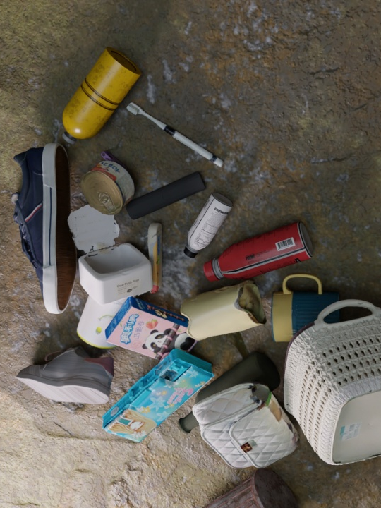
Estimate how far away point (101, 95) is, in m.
1.03
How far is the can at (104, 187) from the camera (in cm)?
110.0
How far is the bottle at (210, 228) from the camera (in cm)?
108.3
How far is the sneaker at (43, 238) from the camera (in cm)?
113.1
